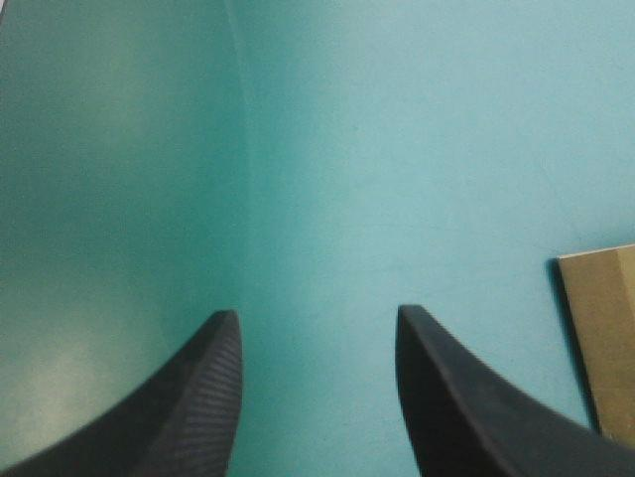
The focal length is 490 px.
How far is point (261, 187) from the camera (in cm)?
34.5
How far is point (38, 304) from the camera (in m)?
0.31
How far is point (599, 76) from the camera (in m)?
0.39
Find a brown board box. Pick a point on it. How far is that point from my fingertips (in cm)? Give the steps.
Where the fingertips would meet: at (320, 343), depth ≈ 12.0 cm
Brown board box: at (598, 277), depth ≈ 32.0 cm
Forward = object depth - fingertip depth = 32.0 - 12.0 = 20.0 cm
Right of the fingertips ≈ 18.3 cm
Down from the fingertips ≈ 1.0 cm
Straight-line distance = √(forward² + right² + down²) = √(20.0² + 18.3² + 1.0²) = 27.1 cm
